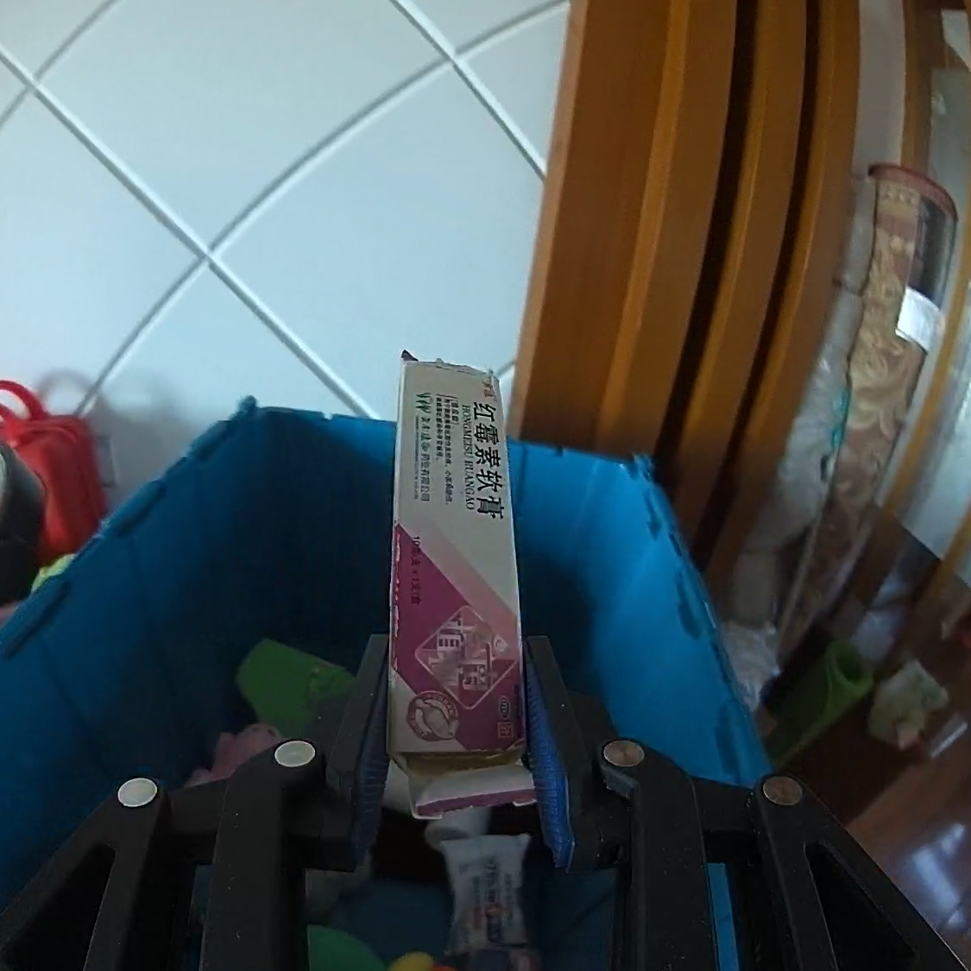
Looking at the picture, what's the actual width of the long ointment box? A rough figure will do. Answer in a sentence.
To fit around the long ointment box, the fingers should spread 3 cm.
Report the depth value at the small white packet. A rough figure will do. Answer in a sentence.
Relative to the camera, the small white packet sits at a depth of 35 cm.
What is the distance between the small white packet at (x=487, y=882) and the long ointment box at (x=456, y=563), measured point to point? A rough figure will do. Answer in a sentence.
distance from the small white packet to the long ointment box is roughly 37 cm
